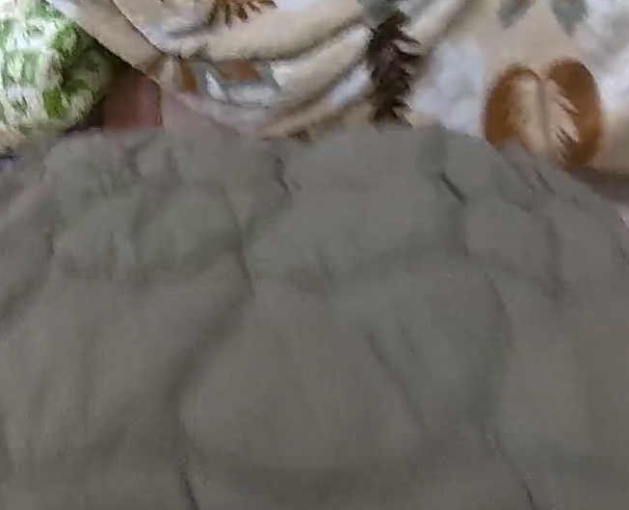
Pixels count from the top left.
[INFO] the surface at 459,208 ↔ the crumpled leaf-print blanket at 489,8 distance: 35.1cm
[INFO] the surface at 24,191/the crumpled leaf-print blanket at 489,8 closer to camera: The surface at 24,191
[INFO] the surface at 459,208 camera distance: 27.4cm
